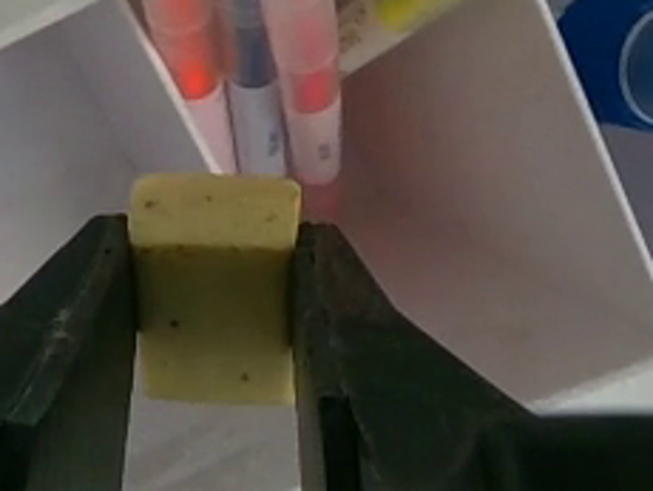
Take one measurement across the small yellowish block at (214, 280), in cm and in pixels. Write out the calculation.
Real span ~ 3.0 cm
Edge pixels: (214, 177), (214, 401)
Apparent span = 401 - 177 = 224 px
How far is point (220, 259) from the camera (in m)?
0.135
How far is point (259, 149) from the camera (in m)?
0.190
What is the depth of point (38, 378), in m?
0.092
